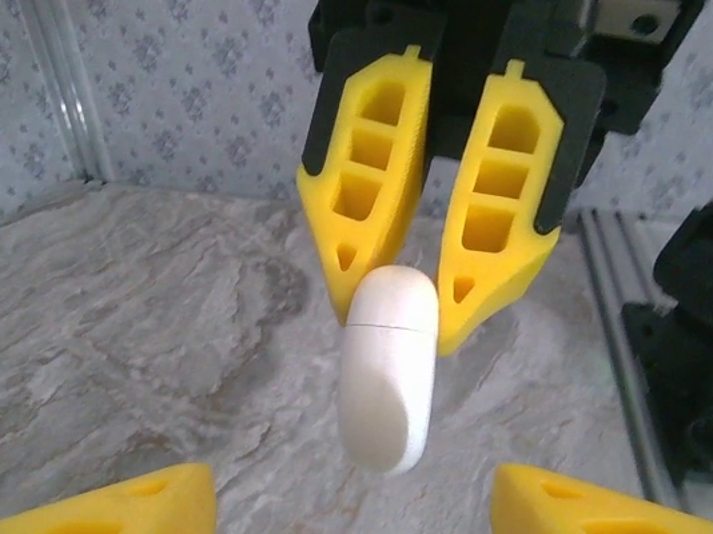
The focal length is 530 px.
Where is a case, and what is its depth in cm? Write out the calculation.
Pixel: (386, 370)
Opposite edges: (380, 472), (394, 266)
Size in pixels = √((394 - 380)² + (472 - 266)²) = 206 px
Actual size ≈ 4.5 cm
Distance from the camera = focal length × actual size / size in pixels = 530 × 4.5 / 206 = 11.6 cm
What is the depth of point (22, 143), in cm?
70.3
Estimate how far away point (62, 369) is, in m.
0.451
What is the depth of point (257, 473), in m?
0.371
